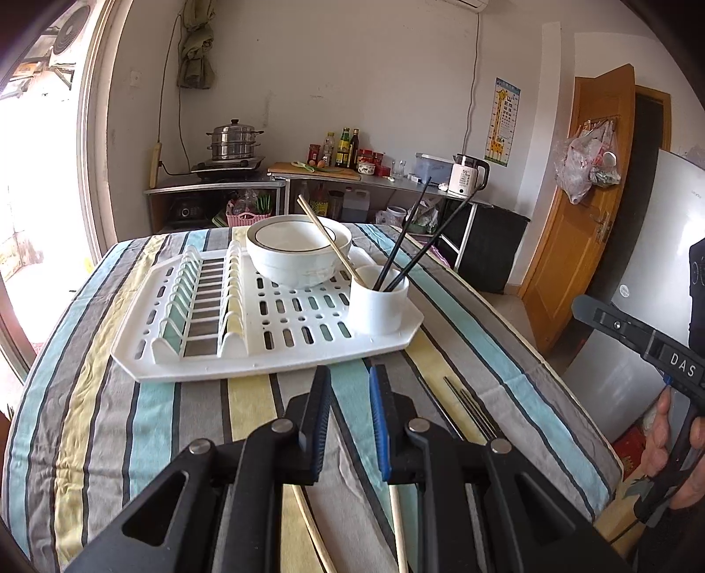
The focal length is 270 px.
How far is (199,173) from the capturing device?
1.043 meters

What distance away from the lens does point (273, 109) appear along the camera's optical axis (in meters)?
1.275

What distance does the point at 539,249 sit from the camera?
174.3 cm

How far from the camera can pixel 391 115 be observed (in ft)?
4.518

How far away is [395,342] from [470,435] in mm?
137

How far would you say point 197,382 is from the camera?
23.8 centimetres

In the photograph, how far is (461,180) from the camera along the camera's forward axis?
1237mm

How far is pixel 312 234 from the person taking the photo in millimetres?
416

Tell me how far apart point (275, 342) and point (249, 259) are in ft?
0.698

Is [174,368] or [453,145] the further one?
[453,145]

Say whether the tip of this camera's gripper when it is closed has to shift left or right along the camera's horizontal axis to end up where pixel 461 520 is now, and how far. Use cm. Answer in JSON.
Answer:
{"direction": "right", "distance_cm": 2.5}

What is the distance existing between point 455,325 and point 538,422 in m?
0.189

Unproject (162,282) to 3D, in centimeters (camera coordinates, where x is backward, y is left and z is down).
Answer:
(-35.8, 29.5, -3.2)

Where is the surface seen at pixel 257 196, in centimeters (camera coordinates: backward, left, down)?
(-120.6, 44.4, -52.0)

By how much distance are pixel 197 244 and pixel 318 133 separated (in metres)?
1.293

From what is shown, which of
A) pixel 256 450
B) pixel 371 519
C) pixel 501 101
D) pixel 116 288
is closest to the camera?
pixel 256 450

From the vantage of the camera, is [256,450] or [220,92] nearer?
[256,450]

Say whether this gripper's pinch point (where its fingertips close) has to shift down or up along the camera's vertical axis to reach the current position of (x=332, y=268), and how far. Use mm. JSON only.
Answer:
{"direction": "up", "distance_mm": 82}

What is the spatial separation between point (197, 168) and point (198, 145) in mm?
472

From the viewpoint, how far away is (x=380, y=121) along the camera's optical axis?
1398 millimetres

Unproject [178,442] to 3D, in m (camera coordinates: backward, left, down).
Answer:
(-0.180, 0.149, 0.122)

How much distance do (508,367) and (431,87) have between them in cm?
178.7

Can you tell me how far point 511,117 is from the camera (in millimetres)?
1381

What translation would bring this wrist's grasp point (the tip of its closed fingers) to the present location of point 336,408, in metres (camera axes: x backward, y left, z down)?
(-0.113, 0.011, 0.065)

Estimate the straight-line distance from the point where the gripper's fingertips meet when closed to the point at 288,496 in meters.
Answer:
0.128

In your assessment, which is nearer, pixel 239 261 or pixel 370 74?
pixel 239 261

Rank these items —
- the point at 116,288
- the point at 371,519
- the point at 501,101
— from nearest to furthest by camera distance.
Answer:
1. the point at 371,519
2. the point at 116,288
3. the point at 501,101
